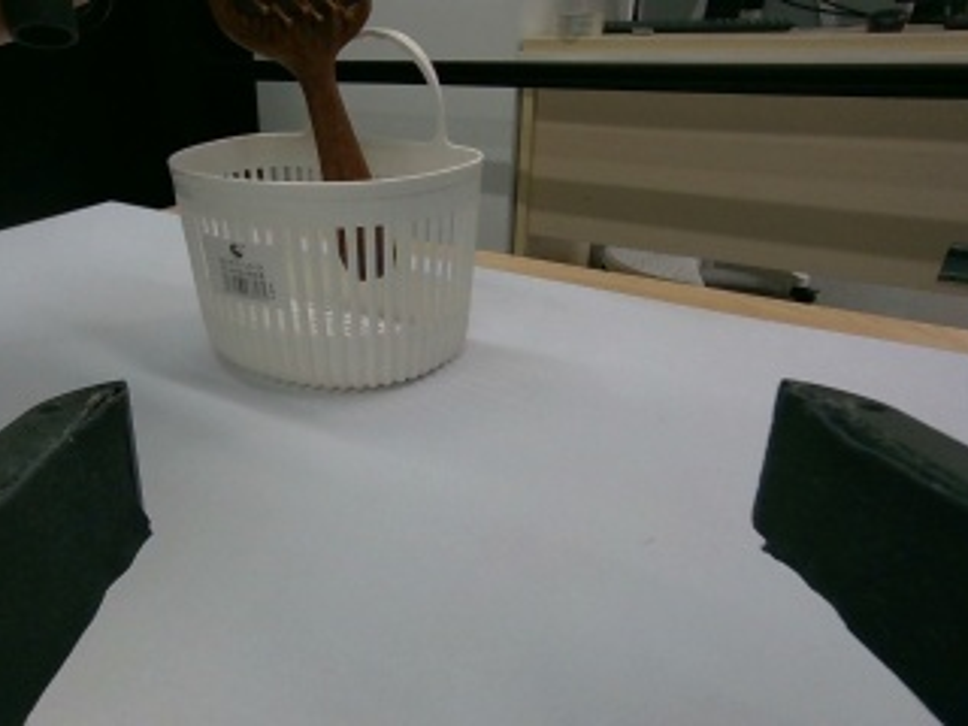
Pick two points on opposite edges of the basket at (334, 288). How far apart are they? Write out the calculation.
Physical size: about 15.7 cm
Opposite edges: (203, 310), (483, 154)
Size in pixels = sqrt((483 - 203)^2 + (310 - 154)^2) = 321 px
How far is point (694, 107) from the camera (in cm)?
124.9
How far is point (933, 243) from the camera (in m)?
1.15
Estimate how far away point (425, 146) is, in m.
0.34
